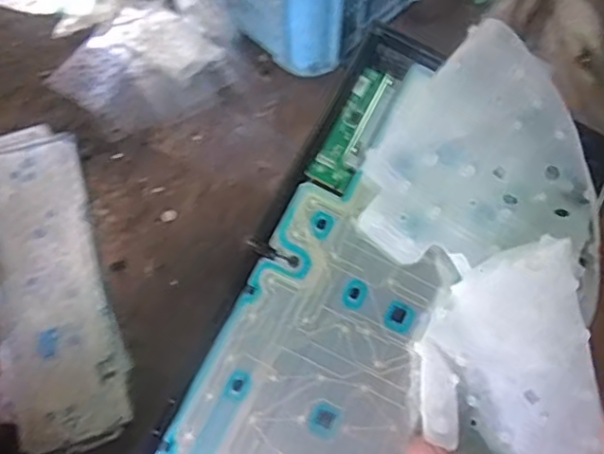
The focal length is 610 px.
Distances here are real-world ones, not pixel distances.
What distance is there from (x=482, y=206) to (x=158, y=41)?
823 millimetres

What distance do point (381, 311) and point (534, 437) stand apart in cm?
8.3

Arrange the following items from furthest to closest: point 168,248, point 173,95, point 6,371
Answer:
1. point 173,95
2. point 168,248
3. point 6,371

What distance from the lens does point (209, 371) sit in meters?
0.277

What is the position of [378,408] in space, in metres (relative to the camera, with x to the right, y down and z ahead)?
(0.034, 0.080, 0.274)

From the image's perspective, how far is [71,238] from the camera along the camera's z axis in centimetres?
84.4

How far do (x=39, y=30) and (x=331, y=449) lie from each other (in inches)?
37.15

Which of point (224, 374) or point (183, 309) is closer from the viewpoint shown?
point (224, 374)

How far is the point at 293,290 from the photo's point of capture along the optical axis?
0.928ft

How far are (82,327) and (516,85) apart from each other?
67.2 cm

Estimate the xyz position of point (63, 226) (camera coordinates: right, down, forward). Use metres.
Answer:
(-0.320, -0.003, 0.851)

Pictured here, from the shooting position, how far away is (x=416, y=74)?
0.305 m

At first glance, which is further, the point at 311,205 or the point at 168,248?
the point at 168,248

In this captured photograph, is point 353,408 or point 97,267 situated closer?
point 353,408

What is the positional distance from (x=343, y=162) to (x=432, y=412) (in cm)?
12.0

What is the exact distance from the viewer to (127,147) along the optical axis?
0.930m

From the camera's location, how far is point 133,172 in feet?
2.991

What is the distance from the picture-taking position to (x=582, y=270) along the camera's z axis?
274mm

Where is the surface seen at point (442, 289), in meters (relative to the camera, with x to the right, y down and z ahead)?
(0.066, 0.029, 0.285)

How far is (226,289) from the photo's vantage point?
846 millimetres

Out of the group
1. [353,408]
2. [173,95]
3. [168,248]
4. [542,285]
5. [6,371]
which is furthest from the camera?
[173,95]

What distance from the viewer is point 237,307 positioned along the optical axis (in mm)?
283

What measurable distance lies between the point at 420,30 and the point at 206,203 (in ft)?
1.678
